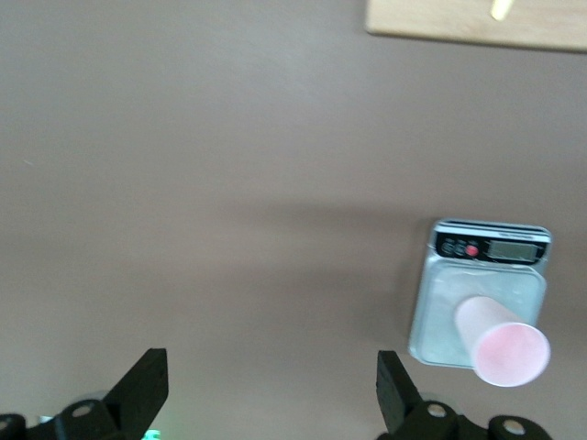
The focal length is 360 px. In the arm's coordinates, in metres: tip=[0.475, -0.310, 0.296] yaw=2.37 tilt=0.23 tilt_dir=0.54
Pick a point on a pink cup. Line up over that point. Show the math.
Pink cup: at (515, 364)
Where the gripper would land: (301, 200)
Gap right in the image ≈ 0.227 m
Gap up in the image ≈ -0.147 m
Image right, in the arm's axes = (cos(yaw), sin(yaw)) = (cos(2.37), sin(2.37)) = (-0.717, 0.697)
Image up, in the arm's axes = (-sin(yaw), cos(yaw)) = (-0.697, -0.717)
Move = gap right × image right + gap up × image up = 0.227 × (-0.717, 0.697) + (-0.147) × (-0.697, -0.717) = (-0.060, 0.264) m
Target = tip + move = (0.475, -0.310) + (-0.060, 0.264) = (0.415, -0.046) m
Length of the move = √((-0.060)² + 0.264²) = 0.271 m
Lined up before moving (within 0.02 m)? 0.271 ≥ 0.02, so no
